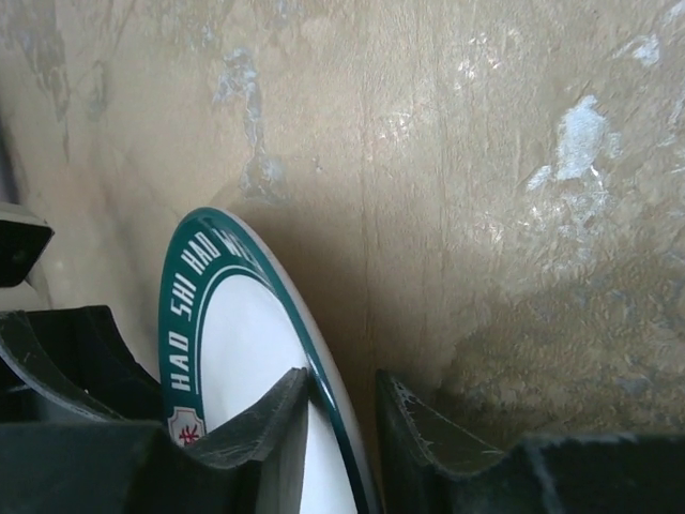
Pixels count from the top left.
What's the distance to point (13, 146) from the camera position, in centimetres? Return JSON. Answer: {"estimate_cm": 47.4}
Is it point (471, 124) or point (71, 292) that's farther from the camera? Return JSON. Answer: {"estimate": "point (71, 292)"}
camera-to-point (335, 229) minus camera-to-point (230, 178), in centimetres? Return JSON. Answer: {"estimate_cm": -3.9}
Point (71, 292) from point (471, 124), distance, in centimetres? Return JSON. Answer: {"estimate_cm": 45.0}
